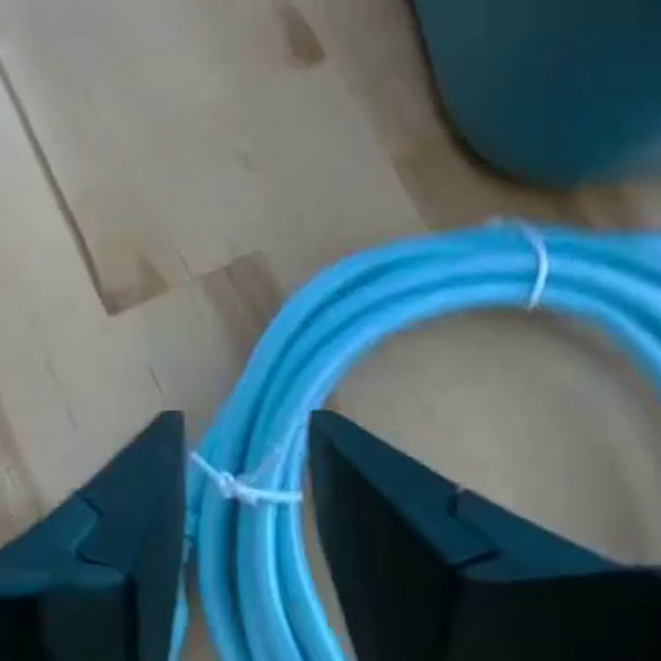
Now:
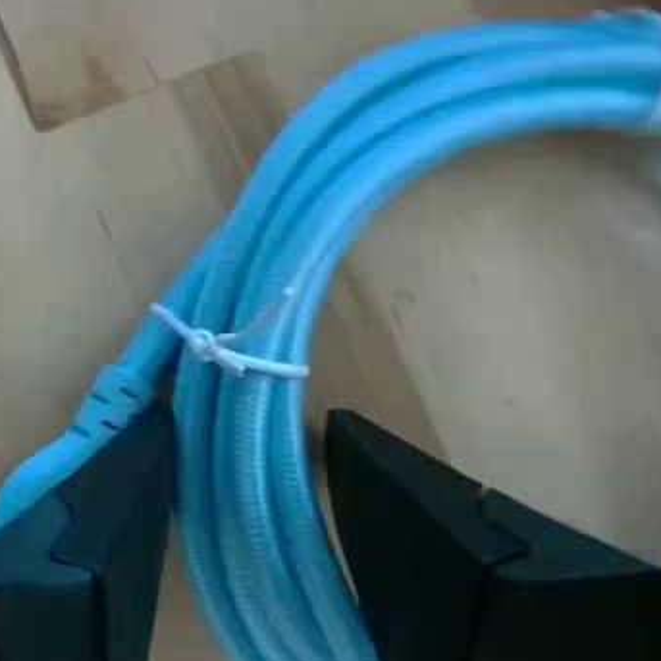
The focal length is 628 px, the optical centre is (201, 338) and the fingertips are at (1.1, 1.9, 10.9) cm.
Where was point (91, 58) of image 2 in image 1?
[144, 260]
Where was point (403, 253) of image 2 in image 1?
[378, 398]
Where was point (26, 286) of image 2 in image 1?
[100, 423]
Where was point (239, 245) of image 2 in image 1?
[251, 399]
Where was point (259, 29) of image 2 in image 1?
[261, 239]
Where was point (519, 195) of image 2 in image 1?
[458, 356]
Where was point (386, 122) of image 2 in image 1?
[360, 305]
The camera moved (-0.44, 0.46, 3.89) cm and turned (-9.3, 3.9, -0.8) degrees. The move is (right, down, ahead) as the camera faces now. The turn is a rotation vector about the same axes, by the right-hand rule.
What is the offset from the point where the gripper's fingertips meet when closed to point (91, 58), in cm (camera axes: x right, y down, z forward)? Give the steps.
Same point in image 1: (144, 260)
Lens distortion: small
Without the rotation = (144, 260) rotated by (9.3, -3.9, 0.8) degrees = (100, 151)
Parallax in y = 151 − 58 = 93 px
Pixels from centre = 151 − 338 = -187 px
Depth = (focal length × move down − pixels from centre × move ahead) / parallax = (628 × 0.46 − (-187) × 3.89) / 93 = (288.88 − (-727.43)) / 93 = 1016.31 / 93 = 10.9 cm
Right of the camera = (x − centre x) × depth / focal length = (91 − 201) × 10.9 / 628 = -1.9 cm
Down from the camera = (y − centre y) × depth / focal length = (58 − 338) × 10.9 / 628 = -4.9 cm
From the fingertips = (right, down, depth) − fingertips = (-1.9, -4.9, 10.9) − (1.1, 1.9, 10.9) = (-3.0, -6.8, 0.0) cm
Would the fingertips close on that exact spot? no
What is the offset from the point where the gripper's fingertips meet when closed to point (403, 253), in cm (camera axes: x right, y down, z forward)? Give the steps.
Same point in image 1: (378, 398)
Lens distortion: small
Without the rotation = (378, 398) rotated by (9.3, -3.9, 0.8) degrees = (332, 298)
Parallax in x = 332 − 403 = -71 px
Pixels from centre = 332 − 201 = 131 px
Depth = (focal length × move right − pixels from centre × move ahead) / parallax = (628 × (-0.44) − 131 × 3.89) / (-71) = (-276.32 − 509.59) / (-71) = -785.91 / (-71) = 11.1 cm
Right of the camera = (x − centre x) × depth / focal length = (403 − 201) × 11.1 / 628 = 3.6 cm
Down from the camera = (y − centre y) × depth / focal length = (253 − 338) × 11.1 / 628 = -1.5 cm
From the fingertips = (right, down, depth) − fingertips = (3.6, -1.5, 11.1) − (1.1, 1.9, 10.9) = (2.5, -3.4, 0.2) cm
Would the fingertips close on that exact spot? no
